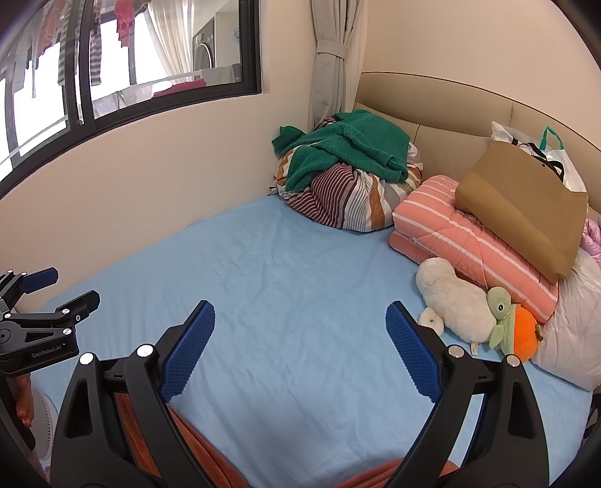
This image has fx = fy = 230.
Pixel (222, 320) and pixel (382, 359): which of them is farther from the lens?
Pixel (222, 320).
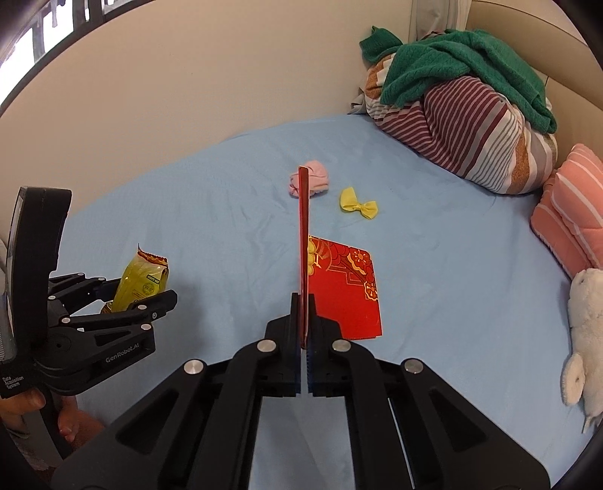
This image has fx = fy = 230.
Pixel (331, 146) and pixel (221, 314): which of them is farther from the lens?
Pixel (331, 146).
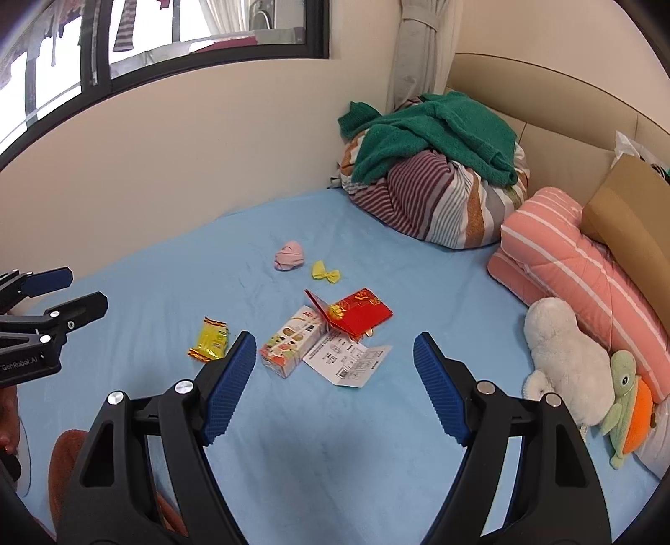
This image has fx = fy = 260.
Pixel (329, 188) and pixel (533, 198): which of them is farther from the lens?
Pixel (329, 188).
